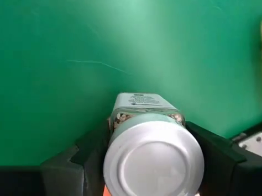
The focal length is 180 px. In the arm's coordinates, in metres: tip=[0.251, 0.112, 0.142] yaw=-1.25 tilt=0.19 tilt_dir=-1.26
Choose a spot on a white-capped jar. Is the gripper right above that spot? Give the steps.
White-capped jar: pixel (151, 157)
Where the gripper would land: (148, 128)
Error right in the picture ≈ -0.008 m
Error up in the picture ≈ 0.007 m, after correcting for the viewing angle (in raw pixels, the point is below the landing spot)
Picture right, in the arm's axes = (cos(yaw), sin(yaw)) = (cos(-1.25), sin(-1.25)) = (0.315, -0.949)
Picture up, in the arm's axes = (-sin(yaw), cos(yaw)) = (0.949, 0.315)
Move = error right × picture right + error up × picture up = -0.008 × (0.315, -0.949) + 0.007 × (0.949, 0.315) = (0.004, 0.010) m
New position = tip + move = (0.251, 0.112) + (0.004, 0.010) = (0.255, 0.122) m
Length of the move = √(0.004² + 0.010²) = 0.011 m
Lined up (within 0.02 m)? 0.011 < 0.02, so yes
